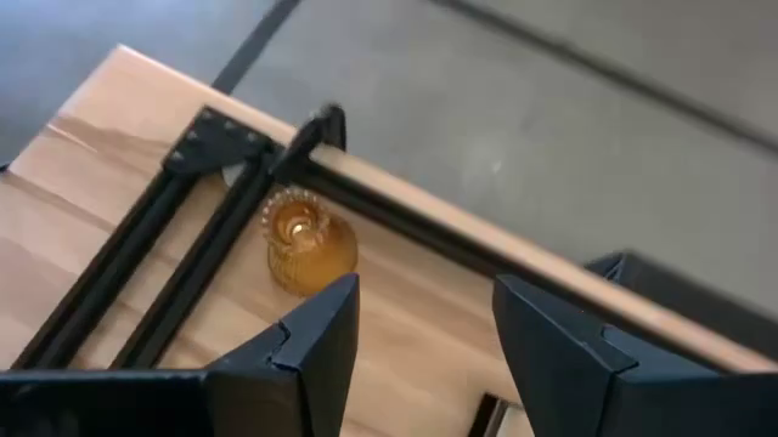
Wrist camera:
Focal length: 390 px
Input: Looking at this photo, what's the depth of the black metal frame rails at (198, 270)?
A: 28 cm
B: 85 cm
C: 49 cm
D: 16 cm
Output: A
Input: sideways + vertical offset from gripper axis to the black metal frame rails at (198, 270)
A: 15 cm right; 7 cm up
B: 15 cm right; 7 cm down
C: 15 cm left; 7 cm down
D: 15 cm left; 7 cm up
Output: C
